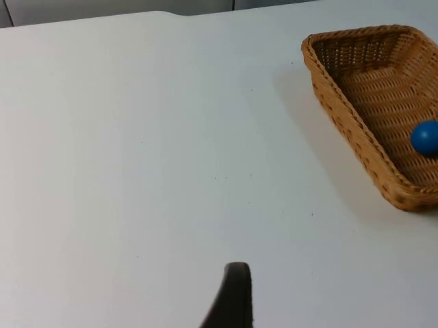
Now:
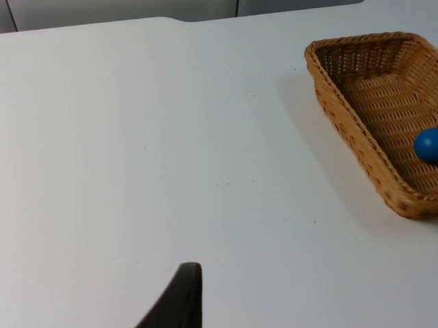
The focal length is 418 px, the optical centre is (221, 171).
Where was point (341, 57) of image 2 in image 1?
[338, 50]
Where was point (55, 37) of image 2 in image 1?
[52, 32]
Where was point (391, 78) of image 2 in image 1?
[388, 72]
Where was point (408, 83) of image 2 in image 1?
[405, 76]
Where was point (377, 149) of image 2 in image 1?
[374, 143]
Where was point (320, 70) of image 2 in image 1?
[317, 63]
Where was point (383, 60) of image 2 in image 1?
[380, 53]
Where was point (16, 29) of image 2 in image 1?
[12, 24]
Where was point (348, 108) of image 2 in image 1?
[344, 102]
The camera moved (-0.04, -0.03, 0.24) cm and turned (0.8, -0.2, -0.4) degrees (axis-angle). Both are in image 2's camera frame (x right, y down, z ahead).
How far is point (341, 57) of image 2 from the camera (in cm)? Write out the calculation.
Same point in image 1: (338, 50)
Lens distortion: small
With the camera's turn undone = (338, 50) rotated by (-0.8, 0.2, 0.4) degrees = (340, 57)
Disparity in x = 340 - 341 = -1 px, too small to triangulate
Depth ≈ 61.2 cm
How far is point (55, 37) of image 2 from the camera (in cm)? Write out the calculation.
Same point in image 1: (52, 32)
Lens distortion: small
With the camera's turn undone = (52, 32) rotated by (-0.8, 0.2, 0.4) degrees = (55, 37)
Disparity in x = 55 - 55 = 0 px, too small to triangulate
Depth ≈ 70.5 cm
